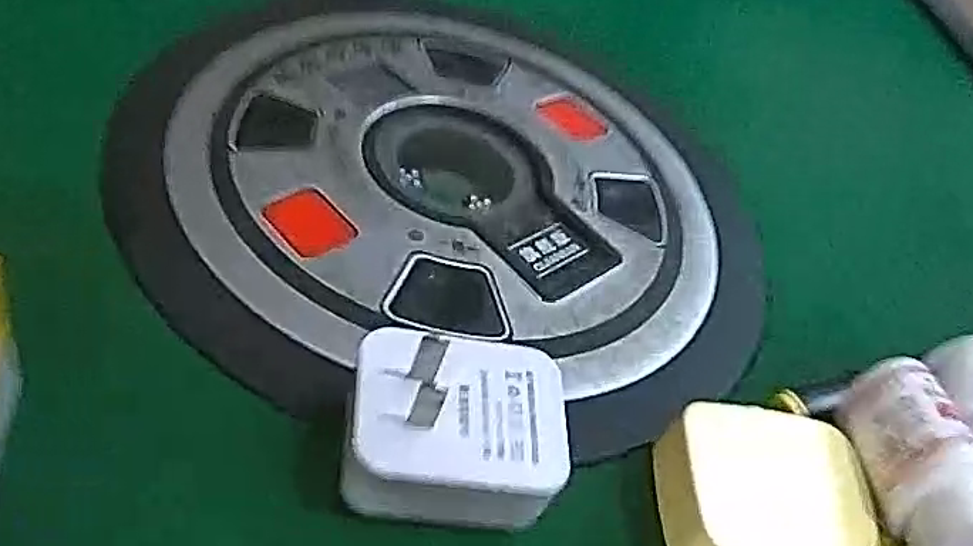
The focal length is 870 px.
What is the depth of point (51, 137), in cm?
26.5
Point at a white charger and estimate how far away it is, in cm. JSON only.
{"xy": [461, 431], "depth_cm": 19.3}
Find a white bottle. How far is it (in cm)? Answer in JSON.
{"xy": [923, 471], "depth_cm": 20.0}
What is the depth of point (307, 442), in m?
0.213
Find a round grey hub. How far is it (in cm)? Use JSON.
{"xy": [433, 201], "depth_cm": 27.9}
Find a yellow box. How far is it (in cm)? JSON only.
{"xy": [767, 492], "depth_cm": 20.4}
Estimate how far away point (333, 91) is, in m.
0.307
